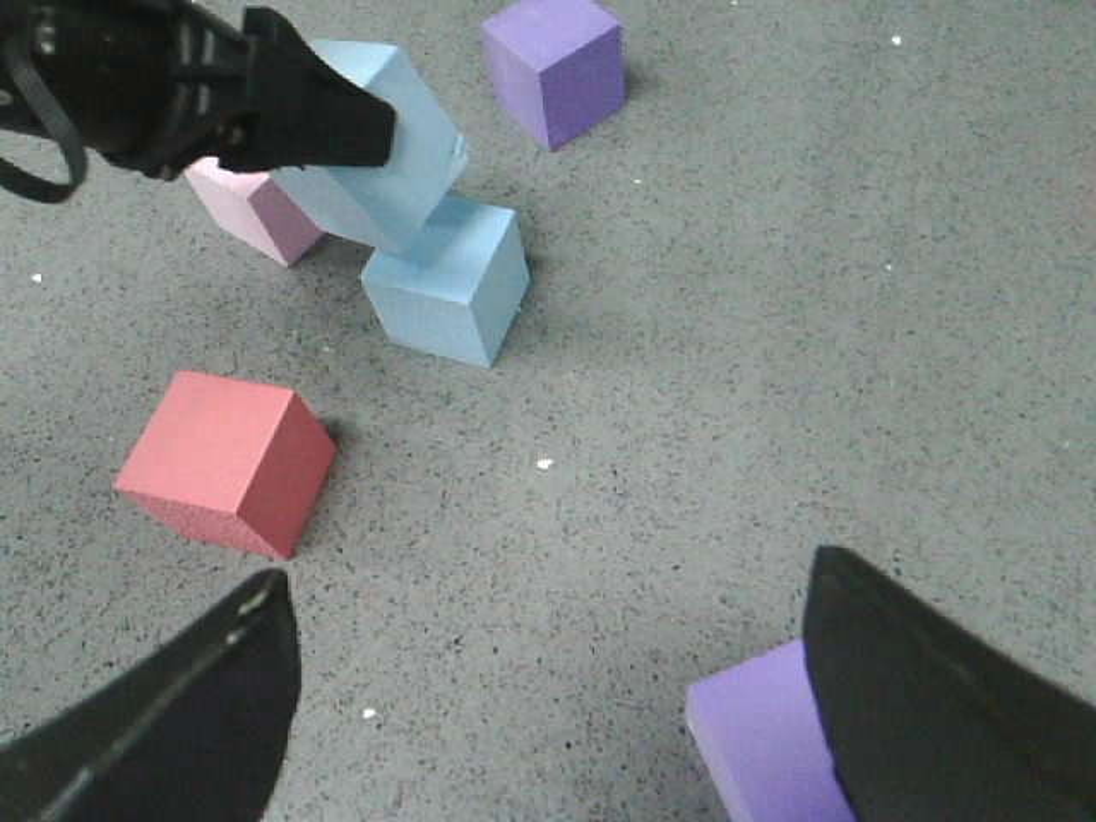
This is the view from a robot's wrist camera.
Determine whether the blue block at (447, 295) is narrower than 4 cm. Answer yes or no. no
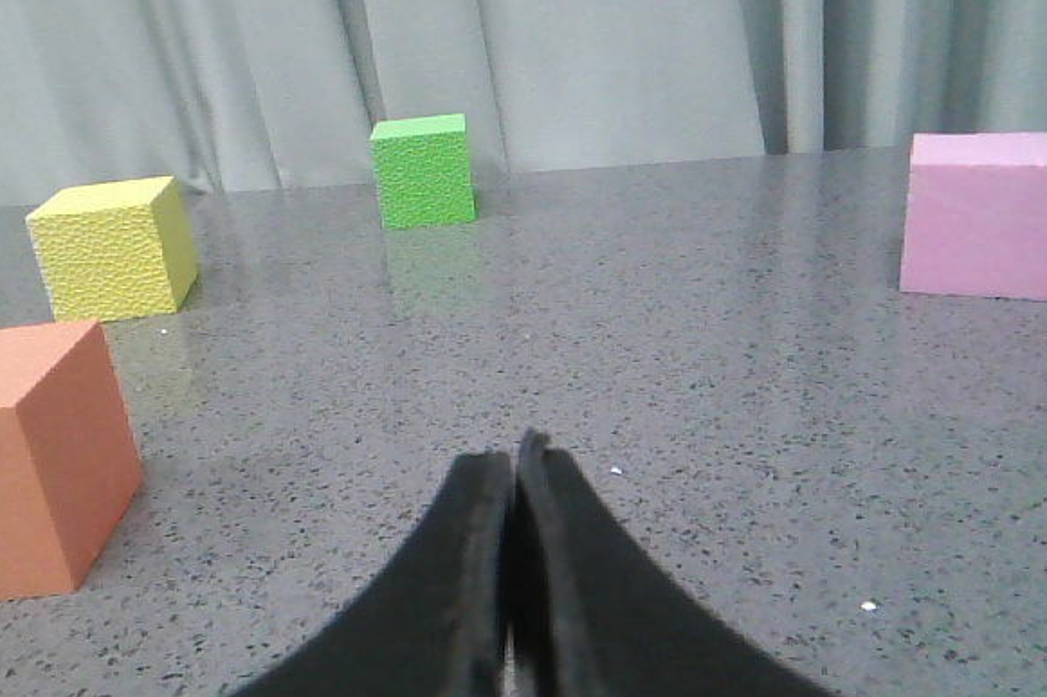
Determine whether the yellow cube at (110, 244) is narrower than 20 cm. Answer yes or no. yes
